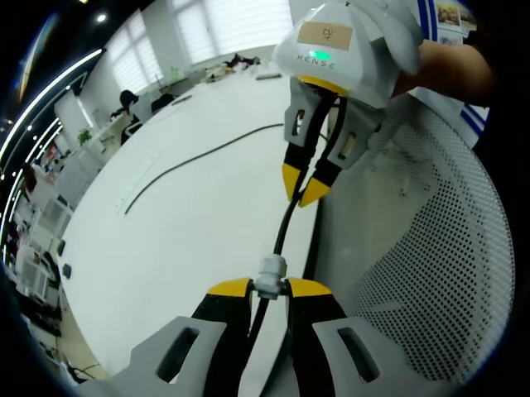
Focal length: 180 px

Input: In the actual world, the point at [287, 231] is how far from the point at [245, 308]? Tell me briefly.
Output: approx 8.8 inches
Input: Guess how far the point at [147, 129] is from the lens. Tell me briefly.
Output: 31.8 inches or so.
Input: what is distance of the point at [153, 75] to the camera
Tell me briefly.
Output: About 74.2 inches from the camera.
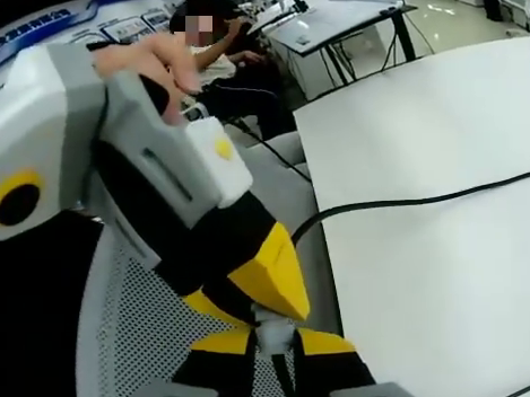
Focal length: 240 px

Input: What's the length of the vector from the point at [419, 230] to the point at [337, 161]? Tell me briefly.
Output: It's about 6.7 inches.
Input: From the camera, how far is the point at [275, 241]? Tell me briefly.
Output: That's 3.6 inches.
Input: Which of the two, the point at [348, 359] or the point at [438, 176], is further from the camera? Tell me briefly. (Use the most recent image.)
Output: It would be the point at [438, 176].
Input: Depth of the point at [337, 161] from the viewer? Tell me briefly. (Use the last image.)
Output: 14.2 inches, roughly.
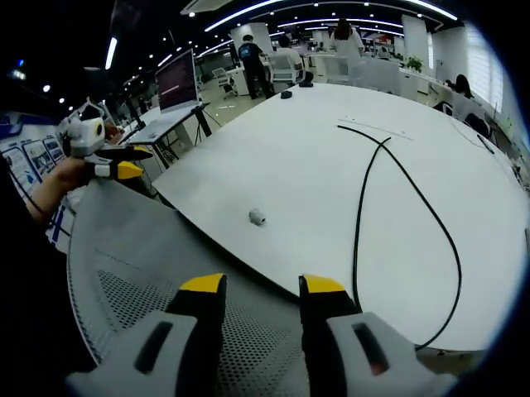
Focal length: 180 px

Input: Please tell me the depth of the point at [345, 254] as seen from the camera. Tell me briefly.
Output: Roughly 9.8 inches from the viewpoint.
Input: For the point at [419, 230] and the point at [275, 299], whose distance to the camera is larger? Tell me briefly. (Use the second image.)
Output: I'd go with the point at [419, 230].
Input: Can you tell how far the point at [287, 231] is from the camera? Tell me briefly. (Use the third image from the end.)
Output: Depth: 11.5 inches.
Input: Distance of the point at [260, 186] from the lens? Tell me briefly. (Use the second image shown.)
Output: It's roughly 12.6 inches from the lens.
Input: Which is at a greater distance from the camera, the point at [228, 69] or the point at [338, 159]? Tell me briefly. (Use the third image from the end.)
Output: The more distant is the point at [228, 69].
